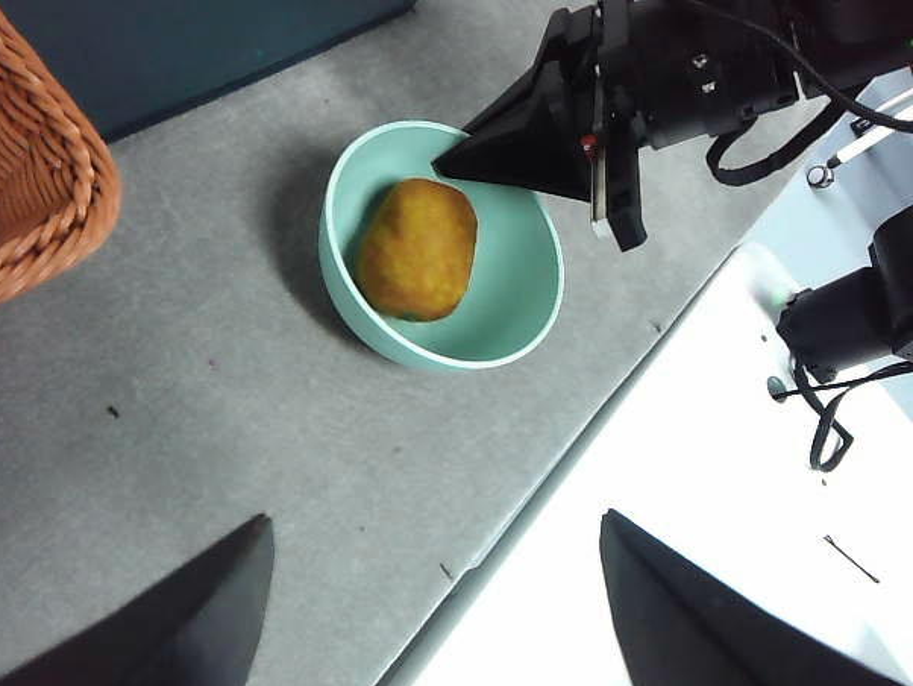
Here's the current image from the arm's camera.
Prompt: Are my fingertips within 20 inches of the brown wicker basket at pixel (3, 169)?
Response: Yes.

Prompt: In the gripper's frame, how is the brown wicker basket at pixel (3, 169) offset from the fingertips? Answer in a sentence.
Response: Shift 6.3 inches to the left, 2.0 inches up and 6.1 inches forward.

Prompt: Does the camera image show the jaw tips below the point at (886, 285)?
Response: Yes.

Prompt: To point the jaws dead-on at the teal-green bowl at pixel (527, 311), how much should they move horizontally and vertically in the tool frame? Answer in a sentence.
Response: To line the gripper up with the teal-green bowl at pixel (527, 311) in its own frame, it should move 1.6 inches to the right and 0.9 inches down.

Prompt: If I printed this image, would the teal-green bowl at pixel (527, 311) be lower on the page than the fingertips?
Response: No.

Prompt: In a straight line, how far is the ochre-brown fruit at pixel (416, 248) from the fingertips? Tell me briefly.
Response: About 8.2 inches straight-line.

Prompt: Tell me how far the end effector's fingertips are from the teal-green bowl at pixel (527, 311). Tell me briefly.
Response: 8.7 inches.

